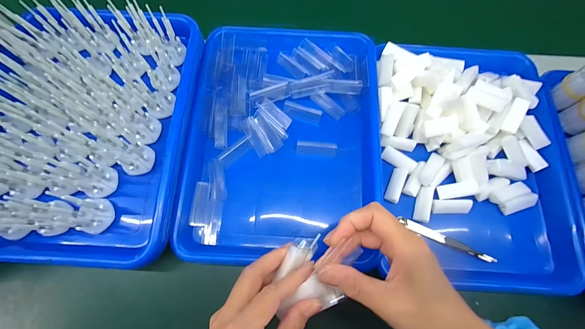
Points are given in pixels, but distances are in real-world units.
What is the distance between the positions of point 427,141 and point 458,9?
0.84 metres

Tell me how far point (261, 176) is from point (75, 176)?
0.709 feet

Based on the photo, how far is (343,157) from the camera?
1.219 feet

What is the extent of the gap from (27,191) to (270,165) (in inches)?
11.16

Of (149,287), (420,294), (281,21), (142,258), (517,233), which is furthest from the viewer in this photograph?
(281,21)

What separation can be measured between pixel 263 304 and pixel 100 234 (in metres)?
0.23

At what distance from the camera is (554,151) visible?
360mm

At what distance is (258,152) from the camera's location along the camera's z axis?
0.37 metres

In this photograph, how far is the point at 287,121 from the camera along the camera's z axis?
0.39 metres

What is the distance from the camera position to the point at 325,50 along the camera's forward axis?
407 mm

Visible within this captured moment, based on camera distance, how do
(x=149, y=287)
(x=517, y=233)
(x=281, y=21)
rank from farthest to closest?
(x=281, y=21), (x=517, y=233), (x=149, y=287)

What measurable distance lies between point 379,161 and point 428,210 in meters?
0.09

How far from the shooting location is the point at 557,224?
34.3 centimetres

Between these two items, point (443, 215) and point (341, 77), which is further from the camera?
point (341, 77)

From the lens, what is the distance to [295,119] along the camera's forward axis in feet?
1.28

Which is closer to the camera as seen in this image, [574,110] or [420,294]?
[420,294]

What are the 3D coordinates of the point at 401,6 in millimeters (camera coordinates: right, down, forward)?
(395, -573, 992)

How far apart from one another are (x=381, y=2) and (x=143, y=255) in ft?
3.66

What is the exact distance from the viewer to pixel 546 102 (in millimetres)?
375

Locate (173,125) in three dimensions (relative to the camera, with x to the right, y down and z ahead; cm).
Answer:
(-14.5, -4.7, 33.5)

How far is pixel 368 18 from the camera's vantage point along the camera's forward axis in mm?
1065

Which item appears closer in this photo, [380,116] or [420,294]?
[420,294]

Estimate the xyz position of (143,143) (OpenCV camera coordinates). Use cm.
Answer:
(-18.5, -2.6, 34.0)
